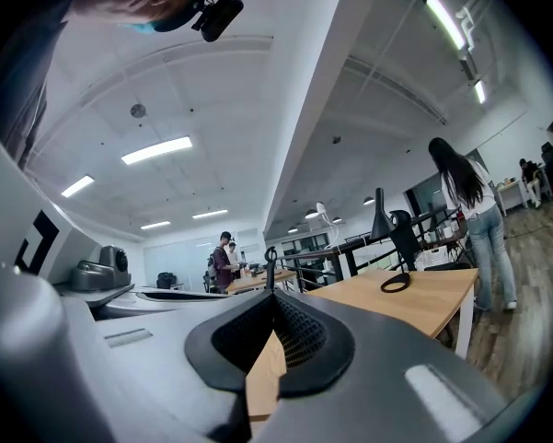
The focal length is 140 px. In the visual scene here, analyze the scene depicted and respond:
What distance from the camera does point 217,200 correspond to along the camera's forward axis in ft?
15.91

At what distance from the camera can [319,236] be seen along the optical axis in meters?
6.56

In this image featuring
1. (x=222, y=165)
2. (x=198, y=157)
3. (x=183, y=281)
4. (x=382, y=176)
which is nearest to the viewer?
(x=198, y=157)

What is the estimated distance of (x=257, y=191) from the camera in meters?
4.96

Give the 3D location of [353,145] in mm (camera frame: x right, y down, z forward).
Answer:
(2142, -2103, 3259)

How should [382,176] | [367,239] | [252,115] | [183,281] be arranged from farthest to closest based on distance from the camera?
[382,176] > [183,281] > [252,115] > [367,239]

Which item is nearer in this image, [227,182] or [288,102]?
[288,102]

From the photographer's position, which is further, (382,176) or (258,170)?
(382,176)

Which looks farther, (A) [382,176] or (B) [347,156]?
(A) [382,176]

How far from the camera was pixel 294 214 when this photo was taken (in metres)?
6.47

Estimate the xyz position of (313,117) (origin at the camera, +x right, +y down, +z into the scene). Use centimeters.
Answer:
(33.6, -94.0, 105.8)

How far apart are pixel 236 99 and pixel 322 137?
81.13 inches

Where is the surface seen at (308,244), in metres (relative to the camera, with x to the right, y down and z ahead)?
(1.490, 1.069, 6.295)

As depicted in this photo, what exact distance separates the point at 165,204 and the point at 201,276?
292.1 centimetres

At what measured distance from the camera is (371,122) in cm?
252.4

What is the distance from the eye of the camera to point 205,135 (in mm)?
2331

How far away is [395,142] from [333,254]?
4799mm

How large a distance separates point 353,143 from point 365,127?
21.31 inches

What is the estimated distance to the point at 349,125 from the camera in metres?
2.62

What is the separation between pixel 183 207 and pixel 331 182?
18.766 ft

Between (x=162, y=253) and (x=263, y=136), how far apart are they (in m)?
5.46

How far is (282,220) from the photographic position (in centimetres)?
644.5

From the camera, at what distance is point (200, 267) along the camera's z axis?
4639 millimetres
